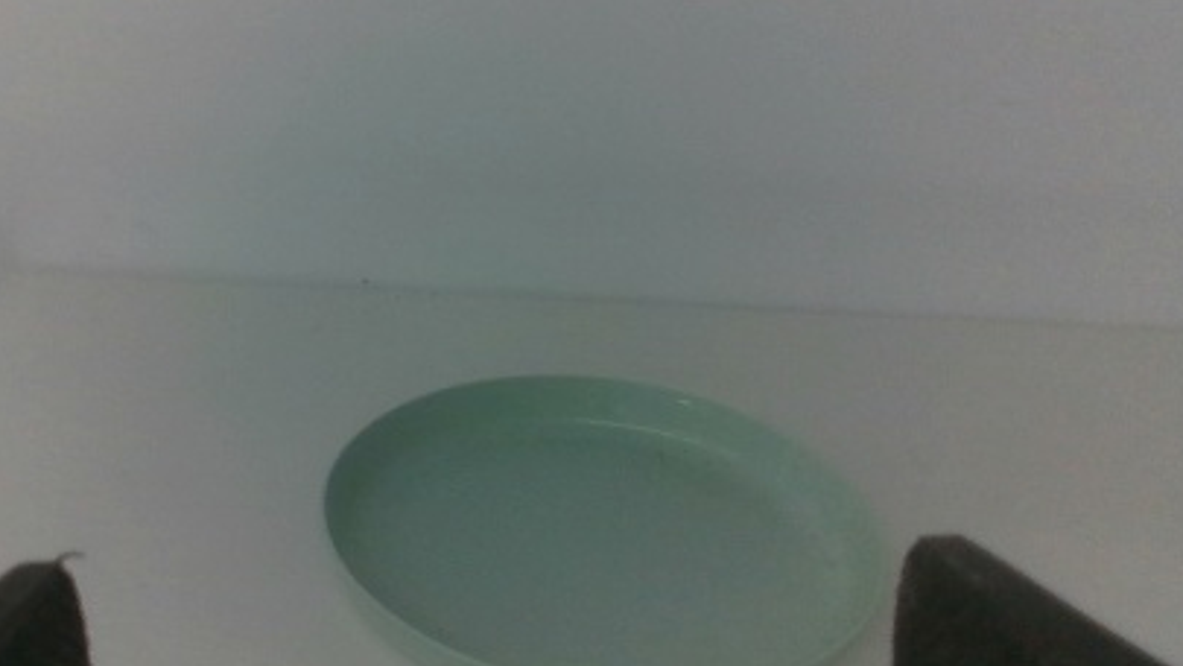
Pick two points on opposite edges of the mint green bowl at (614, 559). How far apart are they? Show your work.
True size ≈ 18.8 cm
Opposite edges: (340, 552), (883, 552)
Size in the image = 883 - 340 = 543 px
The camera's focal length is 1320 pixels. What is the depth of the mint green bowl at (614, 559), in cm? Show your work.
Distance = focal length · true size / size in the image = 1320 · 18.8 / 543 = 45.7 cm
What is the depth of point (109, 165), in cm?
63.4
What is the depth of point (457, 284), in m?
0.660
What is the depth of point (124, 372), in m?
0.568
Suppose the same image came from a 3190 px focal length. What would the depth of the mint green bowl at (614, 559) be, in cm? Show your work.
Distance = focal length · true size / size in the image = 3190 · 18.8 / 543 = 110.4 cm
